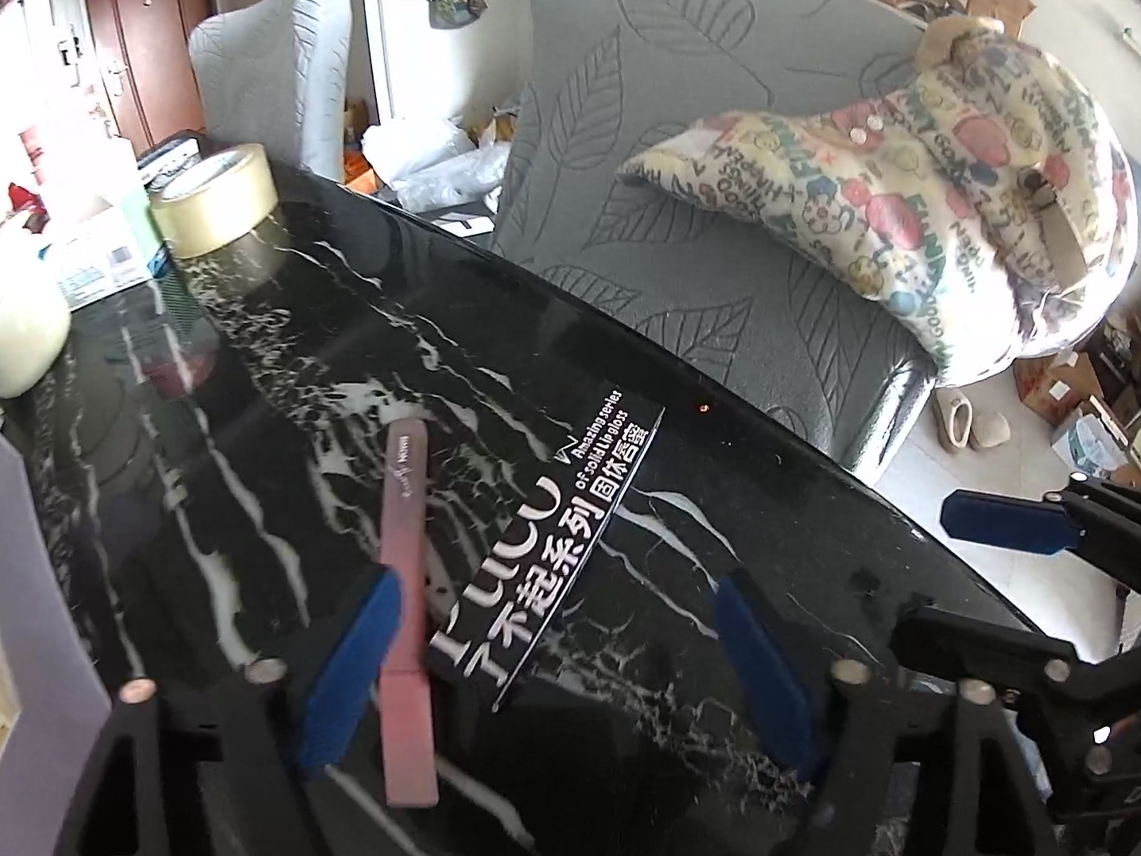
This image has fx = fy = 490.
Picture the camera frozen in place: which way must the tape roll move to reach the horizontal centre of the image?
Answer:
right
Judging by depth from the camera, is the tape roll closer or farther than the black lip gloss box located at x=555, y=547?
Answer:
farther
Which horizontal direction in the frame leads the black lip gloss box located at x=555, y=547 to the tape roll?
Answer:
left
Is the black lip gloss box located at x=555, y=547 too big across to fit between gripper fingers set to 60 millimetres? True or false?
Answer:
false
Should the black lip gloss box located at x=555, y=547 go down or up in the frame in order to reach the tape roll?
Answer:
up
